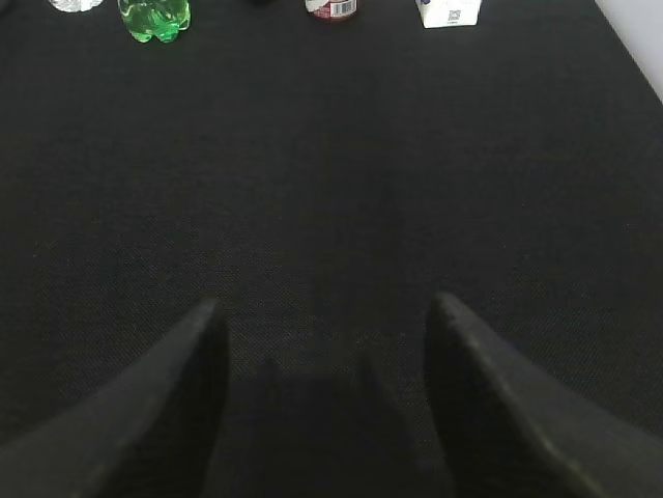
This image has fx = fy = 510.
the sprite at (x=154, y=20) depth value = 42.7 cm.
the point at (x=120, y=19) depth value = 45.4 cm.
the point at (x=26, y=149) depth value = 36.1 cm.
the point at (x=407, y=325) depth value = 27.7 cm.
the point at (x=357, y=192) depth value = 33.4 cm.
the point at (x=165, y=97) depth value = 39.2 cm.
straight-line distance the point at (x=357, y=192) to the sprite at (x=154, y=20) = 24.2 cm.
